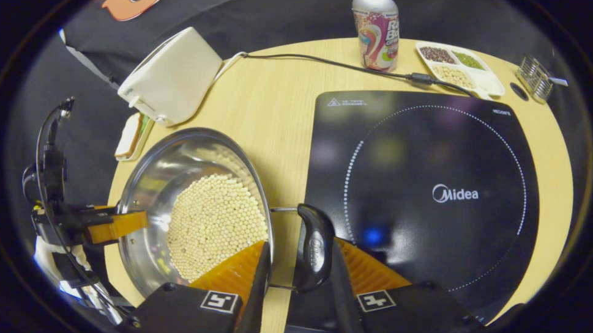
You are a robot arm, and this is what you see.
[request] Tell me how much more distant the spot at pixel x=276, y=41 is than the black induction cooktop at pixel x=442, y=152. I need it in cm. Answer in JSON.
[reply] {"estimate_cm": 27.5}
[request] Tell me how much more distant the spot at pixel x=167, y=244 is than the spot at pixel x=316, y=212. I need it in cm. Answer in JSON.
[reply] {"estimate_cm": 6.2}
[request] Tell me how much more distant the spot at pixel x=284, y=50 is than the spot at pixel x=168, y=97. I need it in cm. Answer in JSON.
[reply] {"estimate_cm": 10.1}
